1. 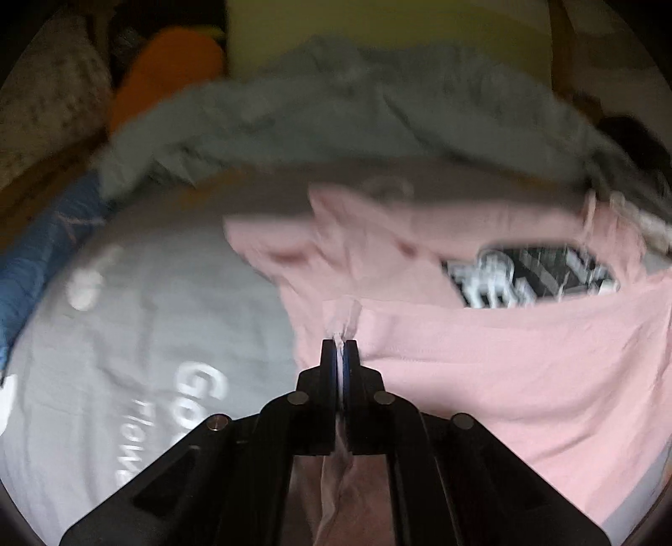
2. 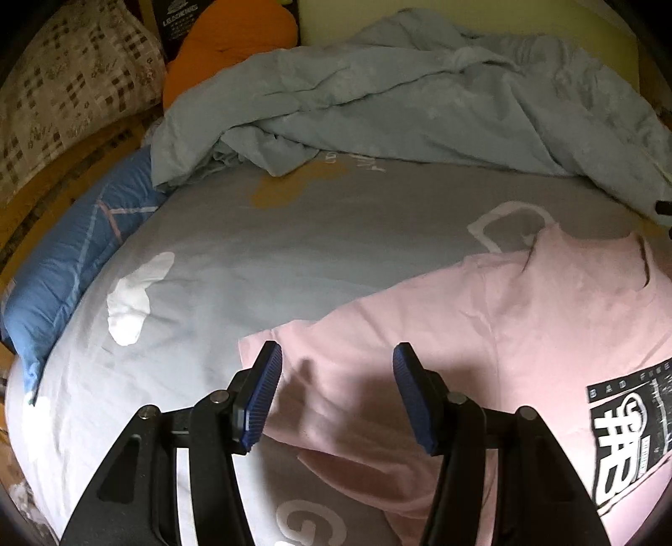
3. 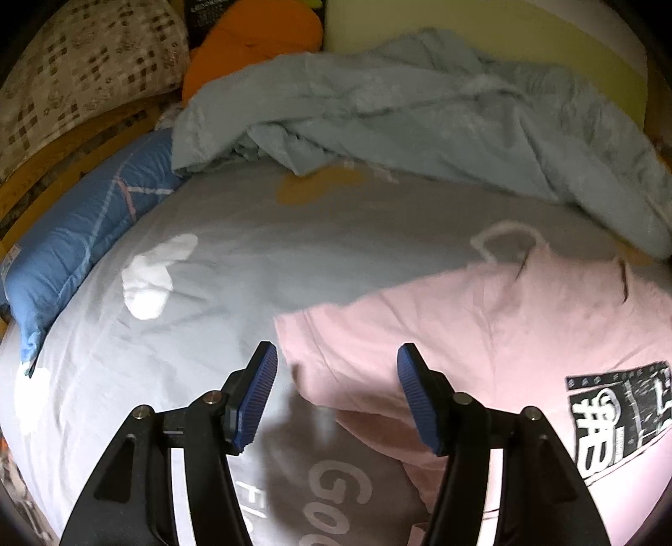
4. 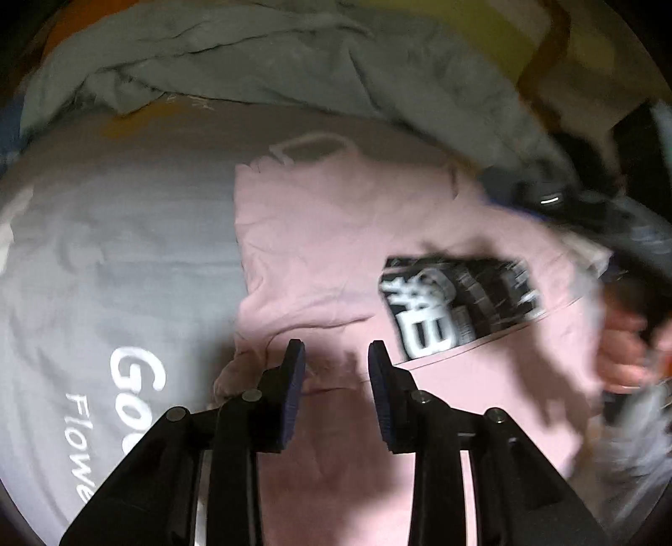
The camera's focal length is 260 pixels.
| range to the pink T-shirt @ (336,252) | 7.9 inches |
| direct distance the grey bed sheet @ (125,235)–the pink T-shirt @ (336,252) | 7.1 inches |
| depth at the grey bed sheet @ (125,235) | 6.3 inches |
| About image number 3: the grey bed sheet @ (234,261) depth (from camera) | 9.8 inches |
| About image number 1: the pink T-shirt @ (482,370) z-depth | 5.2 inches |
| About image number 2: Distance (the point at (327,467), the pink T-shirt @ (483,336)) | 4.6 inches |
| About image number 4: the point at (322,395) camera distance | 5.7 inches |
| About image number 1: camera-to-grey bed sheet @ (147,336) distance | 6.6 inches |
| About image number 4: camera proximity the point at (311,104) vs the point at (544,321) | the point at (544,321) |
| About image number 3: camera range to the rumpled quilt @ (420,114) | 14.1 inches |
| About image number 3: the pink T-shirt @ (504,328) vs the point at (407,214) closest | the pink T-shirt @ (504,328) |
